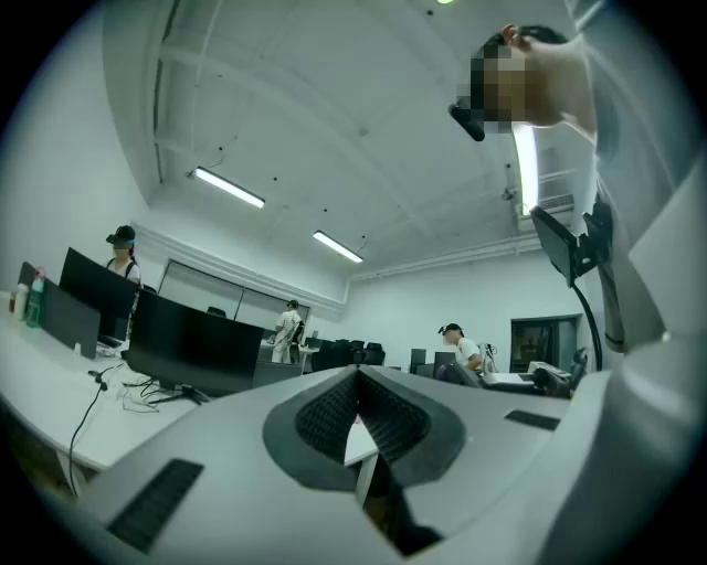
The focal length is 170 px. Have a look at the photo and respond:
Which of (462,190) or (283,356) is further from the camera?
(283,356)

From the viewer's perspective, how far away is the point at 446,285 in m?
3.12

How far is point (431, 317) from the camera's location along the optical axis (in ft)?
10.31

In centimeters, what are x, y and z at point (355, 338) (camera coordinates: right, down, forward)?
(2.8, 146.9, 427.8)

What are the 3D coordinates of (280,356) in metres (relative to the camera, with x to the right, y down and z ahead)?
(-1.327, 1.334, 2.704)

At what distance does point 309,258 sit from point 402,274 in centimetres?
239.9

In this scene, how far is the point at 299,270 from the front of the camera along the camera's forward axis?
4069 mm

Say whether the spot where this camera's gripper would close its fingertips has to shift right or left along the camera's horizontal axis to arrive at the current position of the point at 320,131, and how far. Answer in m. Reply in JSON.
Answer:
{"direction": "left", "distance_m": 0.419}

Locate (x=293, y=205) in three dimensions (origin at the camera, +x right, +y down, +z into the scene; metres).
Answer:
(-1.194, -1.520, 2.999)

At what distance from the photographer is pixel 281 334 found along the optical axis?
281.3cm

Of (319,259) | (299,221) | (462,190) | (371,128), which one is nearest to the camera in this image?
(371,128)

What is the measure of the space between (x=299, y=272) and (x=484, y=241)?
168.72 inches

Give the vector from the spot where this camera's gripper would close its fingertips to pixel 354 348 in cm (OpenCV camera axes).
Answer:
(-0.9, 108.2, 266.5)

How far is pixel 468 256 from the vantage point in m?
2.67

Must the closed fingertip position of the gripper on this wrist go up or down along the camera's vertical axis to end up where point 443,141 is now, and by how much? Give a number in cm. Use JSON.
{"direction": "up", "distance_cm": 181.5}

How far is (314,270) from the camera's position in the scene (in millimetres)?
4320

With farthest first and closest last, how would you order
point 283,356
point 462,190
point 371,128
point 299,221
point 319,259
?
point 319,259 > point 299,221 > point 283,356 > point 462,190 > point 371,128

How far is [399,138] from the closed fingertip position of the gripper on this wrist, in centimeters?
248.9

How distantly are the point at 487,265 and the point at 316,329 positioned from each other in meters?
4.27

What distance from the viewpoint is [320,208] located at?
3024 mm

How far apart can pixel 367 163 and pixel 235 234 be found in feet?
10.06

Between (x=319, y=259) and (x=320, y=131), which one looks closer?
(x=320, y=131)

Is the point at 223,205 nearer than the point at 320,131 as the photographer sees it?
No

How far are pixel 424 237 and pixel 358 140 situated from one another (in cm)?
233.9

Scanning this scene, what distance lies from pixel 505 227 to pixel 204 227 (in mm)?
6056

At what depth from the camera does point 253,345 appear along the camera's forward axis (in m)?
0.72

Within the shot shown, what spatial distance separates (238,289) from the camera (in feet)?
10.84
